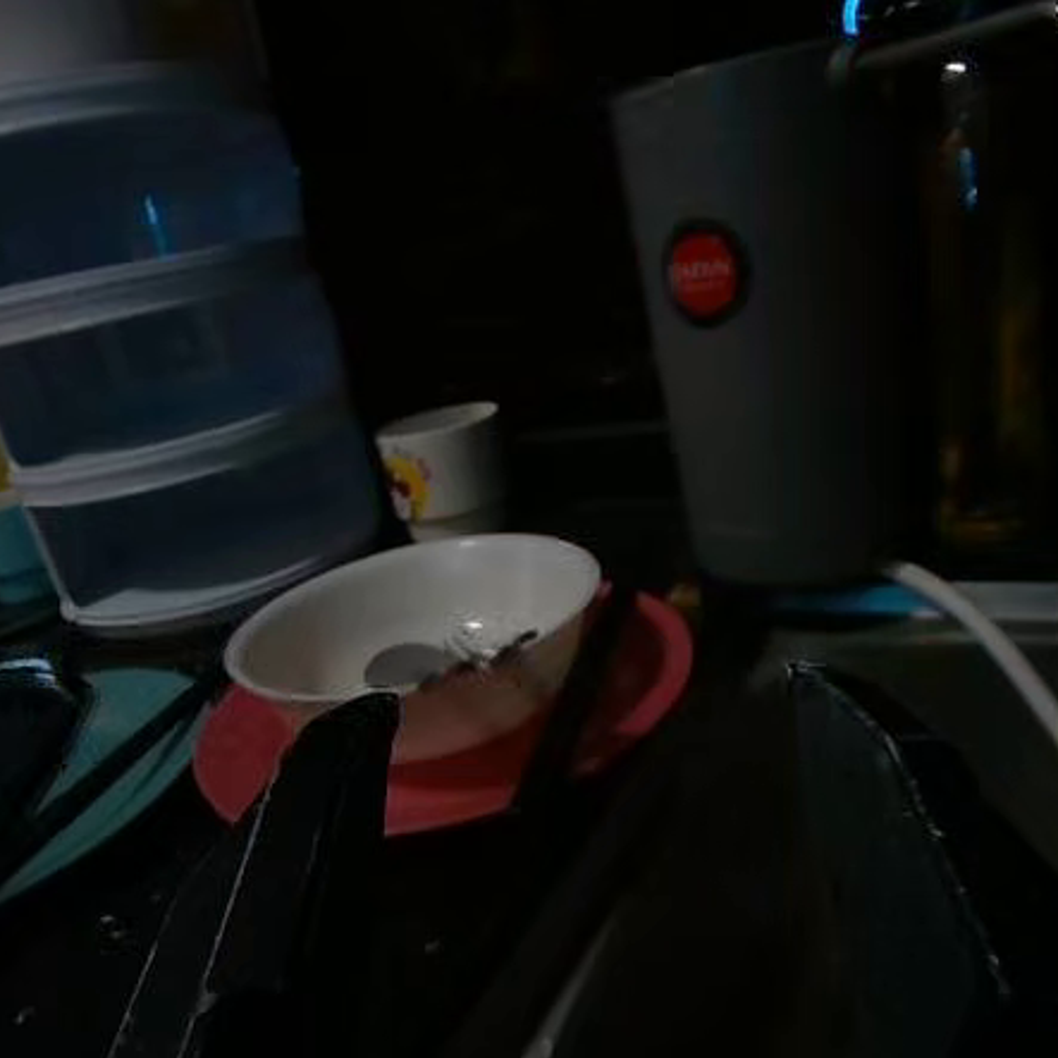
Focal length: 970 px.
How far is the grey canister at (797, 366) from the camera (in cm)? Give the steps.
True size ≈ 23.2 cm
Edges: (740, 58), (837, 581)
Apparent size = √((837 − 740)² + (581 − 58)²) = 532 px
Distance from the camera = focal length × true size ÷ apparent size = 970 × 23.2 ÷ 532 = 42.3 cm
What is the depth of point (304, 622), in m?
0.424
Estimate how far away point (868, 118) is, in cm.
39.8
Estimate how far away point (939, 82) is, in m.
0.407
